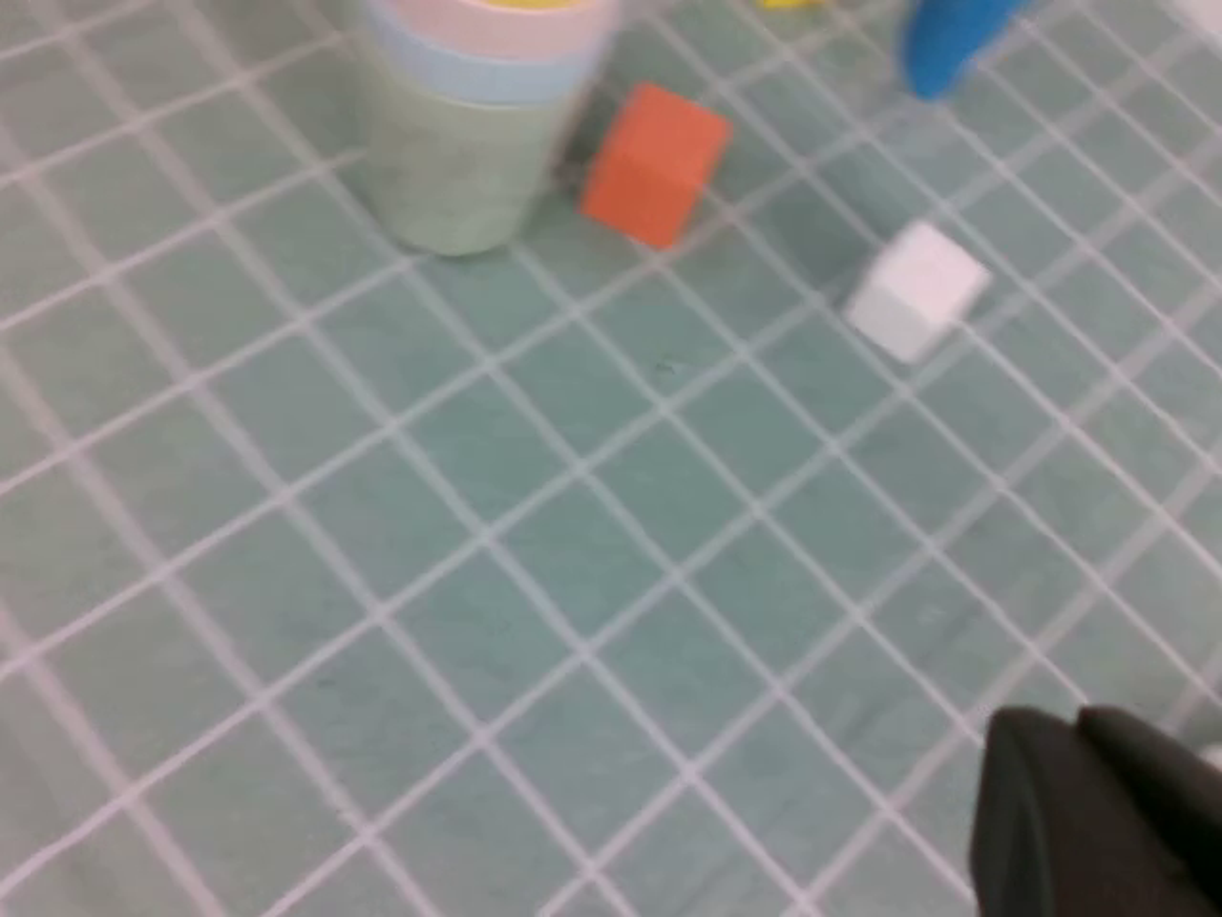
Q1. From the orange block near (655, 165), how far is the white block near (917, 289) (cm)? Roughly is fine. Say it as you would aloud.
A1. Ten centimetres

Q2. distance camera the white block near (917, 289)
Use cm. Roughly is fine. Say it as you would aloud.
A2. Forty-one centimetres

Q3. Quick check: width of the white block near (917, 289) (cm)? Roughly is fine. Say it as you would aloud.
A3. Four centimetres

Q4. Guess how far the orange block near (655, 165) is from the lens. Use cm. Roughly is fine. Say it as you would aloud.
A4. Forty-one centimetres

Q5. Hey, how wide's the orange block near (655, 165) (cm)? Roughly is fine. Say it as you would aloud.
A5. Four centimetres

